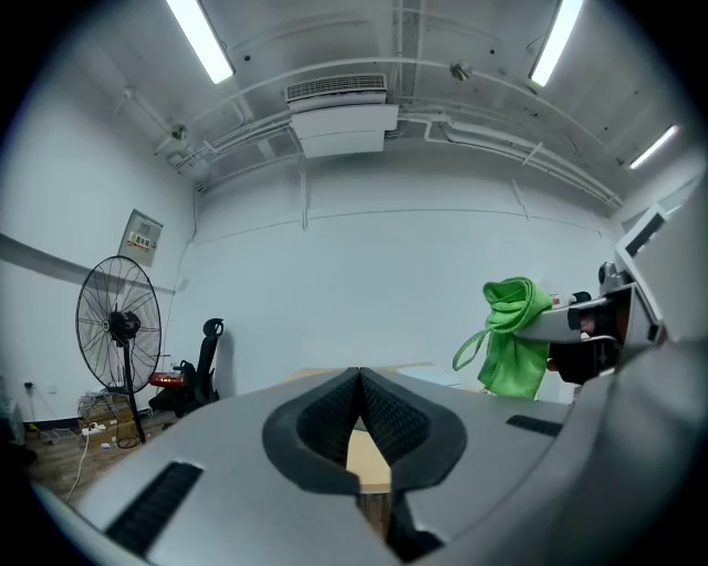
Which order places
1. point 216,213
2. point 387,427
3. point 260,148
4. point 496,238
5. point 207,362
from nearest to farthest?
point 387,427 < point 207,362 < point 496,238 < point 260,148 < point 216,213

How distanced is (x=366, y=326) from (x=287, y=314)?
0.727 metres

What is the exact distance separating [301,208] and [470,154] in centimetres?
234.2

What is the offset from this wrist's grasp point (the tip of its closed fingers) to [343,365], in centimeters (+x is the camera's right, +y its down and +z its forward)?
(-11.6, 62.0, 119.2)

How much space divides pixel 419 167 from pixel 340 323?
1.943 metres

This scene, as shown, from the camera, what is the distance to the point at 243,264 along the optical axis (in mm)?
1618

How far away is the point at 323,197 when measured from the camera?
1.691 metres

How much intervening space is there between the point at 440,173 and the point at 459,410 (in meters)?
2.280

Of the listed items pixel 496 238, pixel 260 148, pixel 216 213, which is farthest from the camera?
pixel 216 213

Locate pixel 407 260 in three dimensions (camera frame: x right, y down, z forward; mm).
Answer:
(454, -213, 1444)

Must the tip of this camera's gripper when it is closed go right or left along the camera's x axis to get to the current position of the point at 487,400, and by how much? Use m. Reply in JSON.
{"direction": "right", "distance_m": 0.052}

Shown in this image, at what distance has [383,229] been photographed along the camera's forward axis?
1534 mm

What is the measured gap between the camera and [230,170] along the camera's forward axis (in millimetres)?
1813

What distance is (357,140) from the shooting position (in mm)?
1421

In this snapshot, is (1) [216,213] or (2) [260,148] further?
(1) [216,213]

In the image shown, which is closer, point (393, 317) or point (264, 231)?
point (393, 317)

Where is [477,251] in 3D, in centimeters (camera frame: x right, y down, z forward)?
(116.3, -31.7, 139.6)

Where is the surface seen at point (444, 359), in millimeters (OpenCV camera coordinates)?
(725, 628, 1227)

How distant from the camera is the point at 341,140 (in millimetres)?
1416

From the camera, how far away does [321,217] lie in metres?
1.634

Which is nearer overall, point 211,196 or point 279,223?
point 279,223

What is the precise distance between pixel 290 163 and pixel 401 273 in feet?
6.752

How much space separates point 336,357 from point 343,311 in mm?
396

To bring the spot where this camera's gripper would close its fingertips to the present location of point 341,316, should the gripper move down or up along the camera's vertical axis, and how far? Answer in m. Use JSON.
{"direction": "down", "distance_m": 0.222}

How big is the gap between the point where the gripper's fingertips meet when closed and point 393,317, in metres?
1.294

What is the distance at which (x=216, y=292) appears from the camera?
1590 mm

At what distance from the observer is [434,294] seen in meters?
1.355
